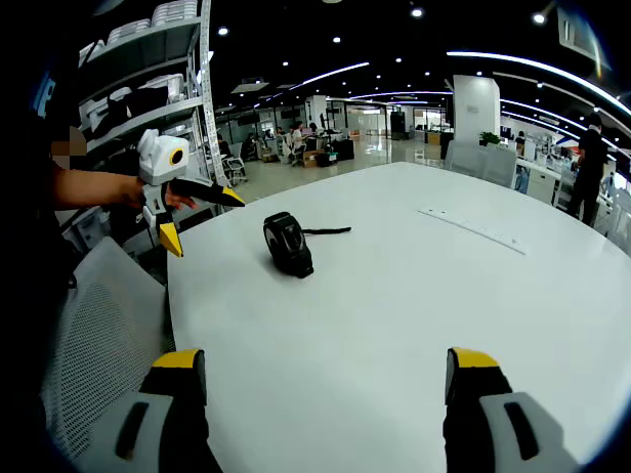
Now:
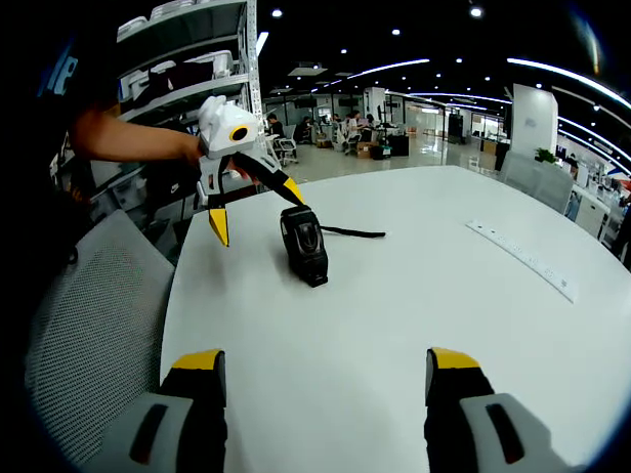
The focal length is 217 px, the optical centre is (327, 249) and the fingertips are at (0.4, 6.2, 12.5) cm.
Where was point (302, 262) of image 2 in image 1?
[289, 258]
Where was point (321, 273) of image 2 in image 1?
[308, 265]
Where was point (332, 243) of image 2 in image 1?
[308, 241]
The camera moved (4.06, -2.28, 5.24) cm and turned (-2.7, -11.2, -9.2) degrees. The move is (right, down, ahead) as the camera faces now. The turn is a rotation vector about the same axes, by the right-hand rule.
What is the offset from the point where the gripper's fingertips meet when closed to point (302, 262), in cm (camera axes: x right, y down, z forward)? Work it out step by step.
Same point in image 1: (289, 258)
Lens distortion: small
With the camera's turn undone = (289, 258) rotated by (2.7, 11.2, 9.2) degrees = (332, 245)
Disparity in x = 332 - 302 = 30 px
Pixels from centre = 332 - 327 = 5 px
Depth = (focal length × move right - pixels from centre × move ahead) / disparity = (217 × 4.06 - 5 × 5.24) / 30 = (881.02 - 26.2) / 30 = 854.82 / 30 = 28.5 cm
Right of the camera = (x - centre x) × depth / focal length = (302 - 327) × 28.5 / 217 = -3.3 cm
Down from the camera = (y - centre y) × depth / focal length = (262 - 249) × 28.5 / 217 = 1.7 cm
From the fingertips = (right, down, depth) - fingertips = (-3.3, 1.7, 28.5) - (0.4, 6.2, 12.5) = (-3.7, -4.5, 16.0) cm
Between the fingers? no
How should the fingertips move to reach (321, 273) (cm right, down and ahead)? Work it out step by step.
Same point in image 1: (308, 265)
Lens distortion: small
With the camera's turn undone = (308, 265) rotated by (2.7, 11.2, 9.2) degrees = (349, 255)
Disparity in x = 349 - 321 = 28 px
Pixels from centre = 349 - 327 = 22 px
Depth = (focal length × move right - pixels from centre × move ahead) / disparity = (217 × 4.06 - 22 × 5.24) / 28 = (881.02 - 115.28) / 28 = 765.74 / 28 = 27.3 cm
Right of the camera = (x - centre x) × depth / focal length = (321 - 327) × 27.3 / 217 = -0.8 cm
Down from the camera = (y - centre y) × depth / focal length = (273 - 249) × 27.3 / 217 = 3.0 cm
From the fingertips = (right, down, depth) - fingertips = (-0.8, 3.0, 27.3) - (0.4, 6.2, 12.5) = (-1.2, -3.2, 14.8) cm
Between the fingers? no
